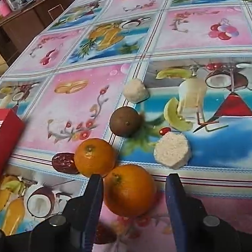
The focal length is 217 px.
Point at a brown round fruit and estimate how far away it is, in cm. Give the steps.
Position in the image: (124, 121)
Opposite edges: (116, 135), (135, 109)
Span in the image = sqrt((135 - 116)**2 + (135 - 109)**2) = 32 px
Physical span ~ 2.6 cm
Depth = focal length * physical span / span in the image = 217 * 2.6 / 32 = 17.6 cm
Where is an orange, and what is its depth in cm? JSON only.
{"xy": [130, 189], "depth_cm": 12.3}
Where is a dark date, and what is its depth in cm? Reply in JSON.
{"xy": [63, 163], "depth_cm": 17.1}
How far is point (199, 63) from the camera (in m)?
0.214
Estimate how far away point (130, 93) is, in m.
0.203
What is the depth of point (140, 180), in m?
0.126
